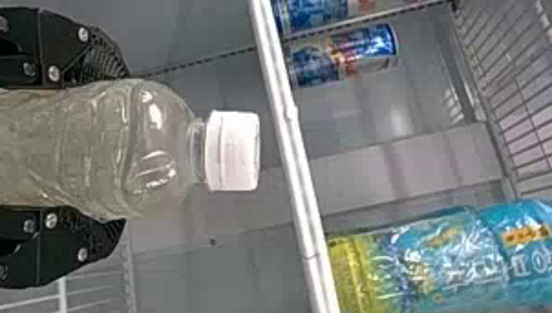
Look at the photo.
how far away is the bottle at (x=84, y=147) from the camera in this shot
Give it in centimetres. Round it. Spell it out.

Thirteen centimetres

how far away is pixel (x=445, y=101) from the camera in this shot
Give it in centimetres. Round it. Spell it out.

Sixty centimetres

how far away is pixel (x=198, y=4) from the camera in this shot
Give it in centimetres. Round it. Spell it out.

Forty-nine centimetres

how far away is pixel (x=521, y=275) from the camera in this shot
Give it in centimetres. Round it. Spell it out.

Twenty-five centimetres

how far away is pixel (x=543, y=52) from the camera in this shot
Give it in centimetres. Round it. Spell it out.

Forty-two centimetres

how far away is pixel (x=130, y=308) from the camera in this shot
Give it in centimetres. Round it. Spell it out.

Fifty-seven centimetres

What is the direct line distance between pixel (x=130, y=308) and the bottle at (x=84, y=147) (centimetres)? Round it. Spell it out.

Fifty-two centimetres

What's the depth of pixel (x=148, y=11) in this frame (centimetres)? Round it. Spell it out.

Forty-eight centimetres

